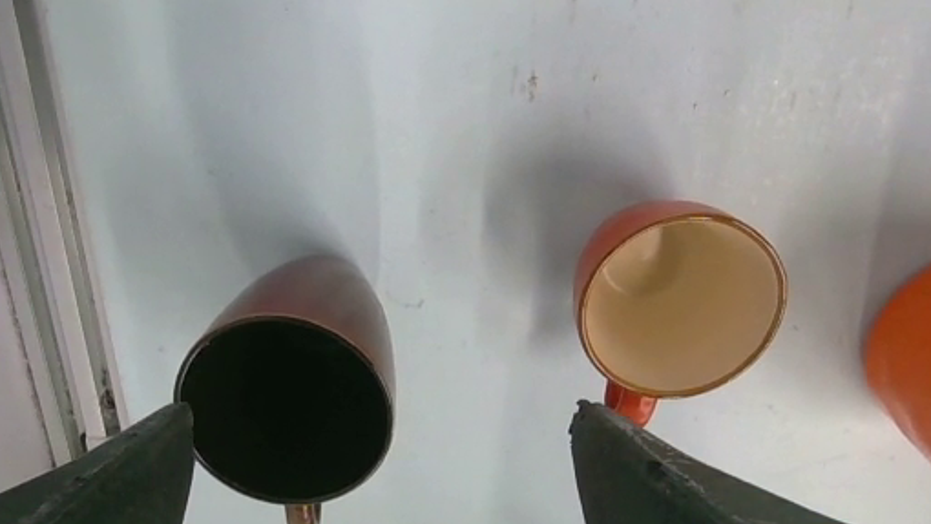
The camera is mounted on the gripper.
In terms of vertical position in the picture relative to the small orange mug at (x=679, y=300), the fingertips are further down.
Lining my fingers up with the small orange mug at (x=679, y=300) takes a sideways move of 10.9 cm to the right.
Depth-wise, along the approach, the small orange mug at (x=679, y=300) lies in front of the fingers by 9.6 cm.
